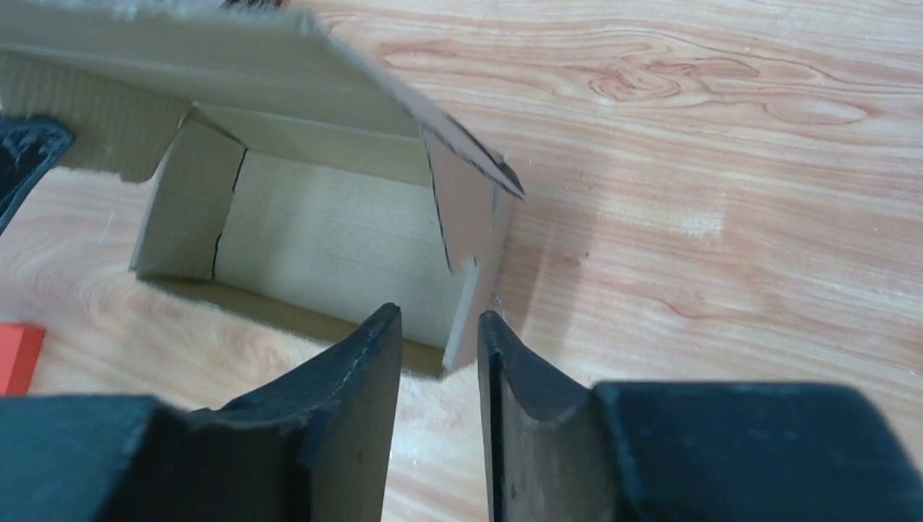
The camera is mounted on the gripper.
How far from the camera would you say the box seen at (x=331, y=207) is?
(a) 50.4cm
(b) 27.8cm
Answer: (b)
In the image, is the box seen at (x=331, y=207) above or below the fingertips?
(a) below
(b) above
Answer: (b)
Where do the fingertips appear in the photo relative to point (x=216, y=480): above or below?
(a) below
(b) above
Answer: (b)
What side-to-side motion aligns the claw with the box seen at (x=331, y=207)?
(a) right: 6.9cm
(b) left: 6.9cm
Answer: (b)
